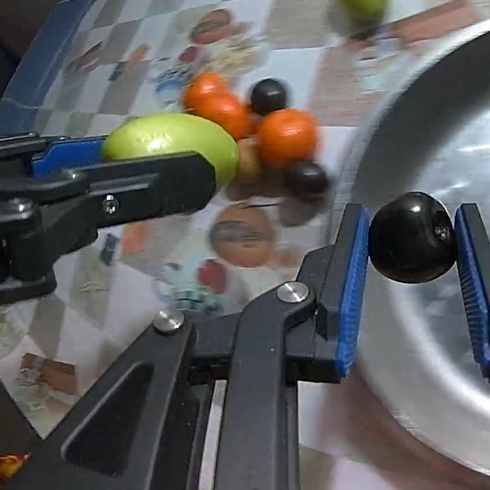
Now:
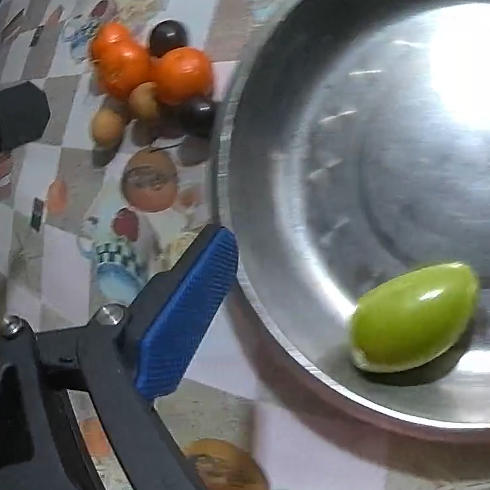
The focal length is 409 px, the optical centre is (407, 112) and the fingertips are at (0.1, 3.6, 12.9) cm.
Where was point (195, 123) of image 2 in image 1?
[298, 185]
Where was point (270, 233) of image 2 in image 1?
[380, 296]
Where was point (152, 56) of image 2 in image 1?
[252, 113]
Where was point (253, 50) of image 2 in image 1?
[371, 120]
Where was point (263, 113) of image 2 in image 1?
[379, 183]
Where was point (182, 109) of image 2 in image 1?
[285, 171]
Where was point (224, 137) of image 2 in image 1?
[338, 203]
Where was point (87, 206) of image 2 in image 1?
[169, 251]
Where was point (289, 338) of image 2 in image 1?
[393, 400]
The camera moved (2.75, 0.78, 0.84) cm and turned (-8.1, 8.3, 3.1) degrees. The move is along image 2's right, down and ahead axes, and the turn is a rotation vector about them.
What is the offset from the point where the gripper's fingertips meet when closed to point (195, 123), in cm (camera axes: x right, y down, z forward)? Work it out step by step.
In image 1: (298, 185)
Lens distortion: too large to triangulate
Depth ≈ 19.4 cm
Right of the camera ≈ -11.1 cm
Down from the camera ≈ 0.6 cm
Offset = (right, down, depth) − fingertips = (-11.1, 0.6, 19.4) − (0.1, 3.6, 12.9) = (-11.2, -3.0, 6.5) cm
Is that point where the fingertips would close? no
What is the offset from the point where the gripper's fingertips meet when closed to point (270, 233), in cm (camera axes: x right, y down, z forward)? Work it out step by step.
In image 1: (380, 296)
Lens distortion: too large to triangulate
Depth ≈ 17.2 cm
Right of the camera ≈ -6.2 cm
Down from the camera ≈ 5.5 cm
Offset = (right, down, depth) − fingertips = (-6.2, 5.5, 17.2) − (0.1, 3.6, 12.9) = (-6.3, 1.9, 4.3) cm
Is that point where the fingertips would close? no
